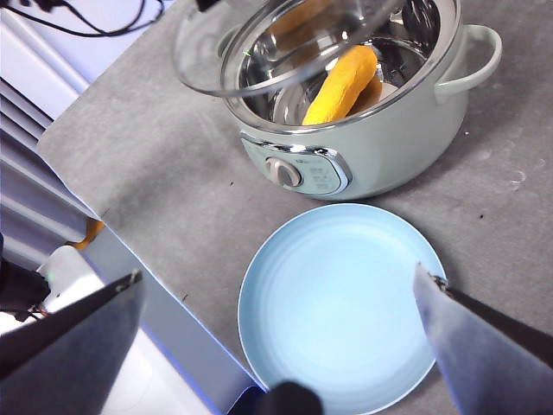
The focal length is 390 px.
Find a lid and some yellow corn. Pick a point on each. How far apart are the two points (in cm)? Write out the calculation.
Lid: pixel (260, 52), depth ~ 45.7 cm
Yellow corn: pixel (341, 86), depth ~ 41.9 cm
Offset in the image plane ~ 10.3 cm
Depth offset = 45.7 - 41.9 = 3.8 cm
Total distance = sqrt(offset in the image plane**2 + depth offset**2) = sqrt(10.3**2 + 3.8**2) = 11.0 cm
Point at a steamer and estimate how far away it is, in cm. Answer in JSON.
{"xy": [380, 147], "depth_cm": 35.0}
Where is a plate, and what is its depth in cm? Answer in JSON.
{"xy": [341, 303], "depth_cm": 37.9}
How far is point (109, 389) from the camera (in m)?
0.104
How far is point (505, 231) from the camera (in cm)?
36.3
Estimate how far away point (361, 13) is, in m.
0.456
